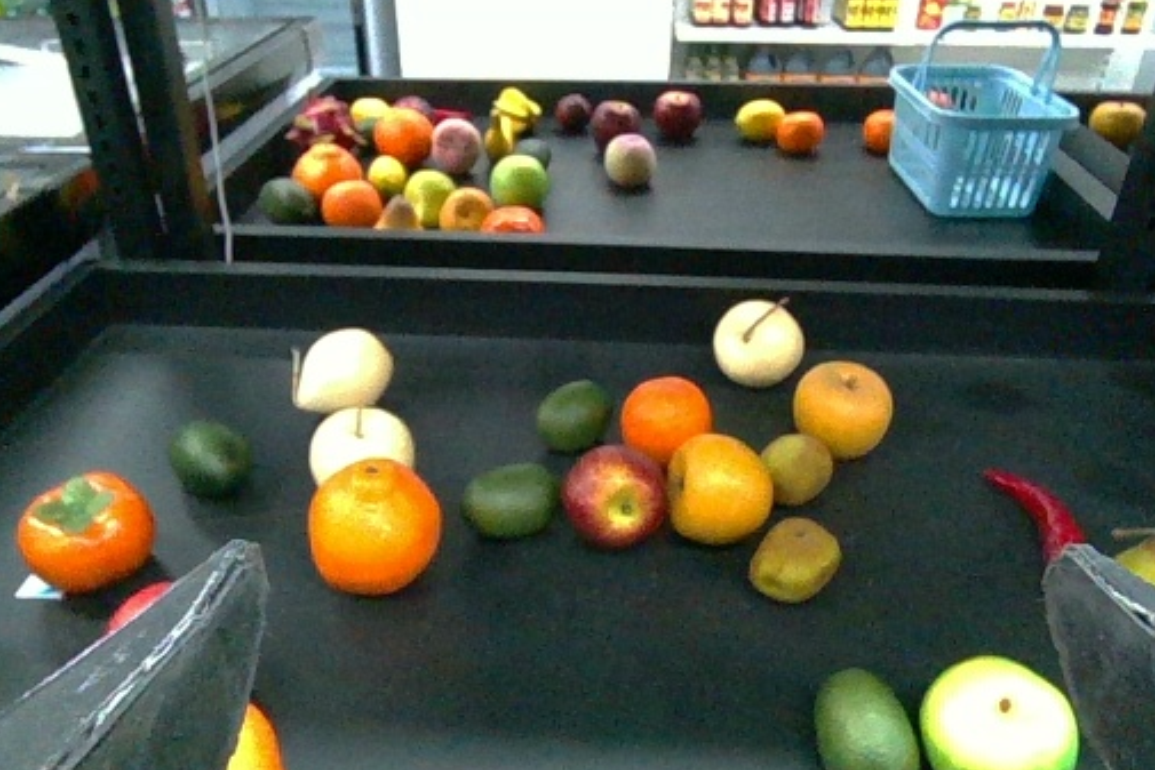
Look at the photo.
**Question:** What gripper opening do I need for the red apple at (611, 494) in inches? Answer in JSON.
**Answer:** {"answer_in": 3.1}

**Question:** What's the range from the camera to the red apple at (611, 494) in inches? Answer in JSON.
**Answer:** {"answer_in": 26.7}

